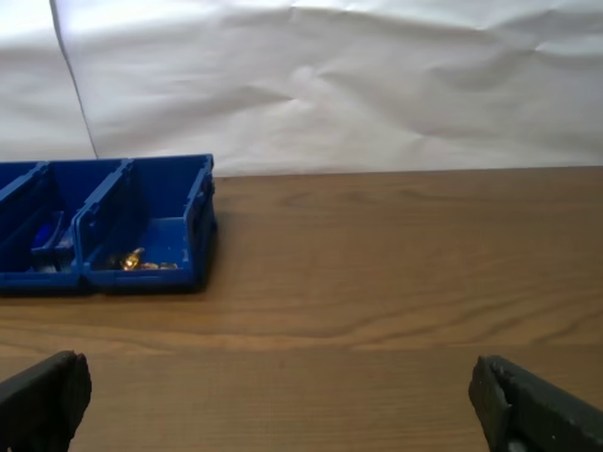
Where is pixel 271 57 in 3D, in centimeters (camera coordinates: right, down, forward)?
(-3.9, -22.0, 53.6)

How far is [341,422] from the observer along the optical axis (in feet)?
0.88

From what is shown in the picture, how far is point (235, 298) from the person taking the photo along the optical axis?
0.38m

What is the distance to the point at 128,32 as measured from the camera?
1.674 feet

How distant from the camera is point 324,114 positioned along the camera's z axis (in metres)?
0.58

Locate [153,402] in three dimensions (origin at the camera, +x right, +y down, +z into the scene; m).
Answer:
(-0.104, 0.124, 0.283)

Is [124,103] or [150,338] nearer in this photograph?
[150,338]

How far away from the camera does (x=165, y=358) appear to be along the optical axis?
31.8 cm

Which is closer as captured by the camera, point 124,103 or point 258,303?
point 258,303

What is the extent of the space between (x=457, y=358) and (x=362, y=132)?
36.7 cm

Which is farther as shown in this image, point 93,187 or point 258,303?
point 93,187

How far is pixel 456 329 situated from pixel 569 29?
441 millimetres

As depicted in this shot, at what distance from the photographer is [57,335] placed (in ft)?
1.11

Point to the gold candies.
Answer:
(133, 261)

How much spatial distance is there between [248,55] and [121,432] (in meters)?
0.45

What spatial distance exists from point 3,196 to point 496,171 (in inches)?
24.95

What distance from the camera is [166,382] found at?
298 mm

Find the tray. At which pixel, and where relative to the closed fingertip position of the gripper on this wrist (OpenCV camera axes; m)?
(167, 232), offset (-0.152, -0.023, 0.373)

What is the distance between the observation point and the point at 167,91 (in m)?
0.55
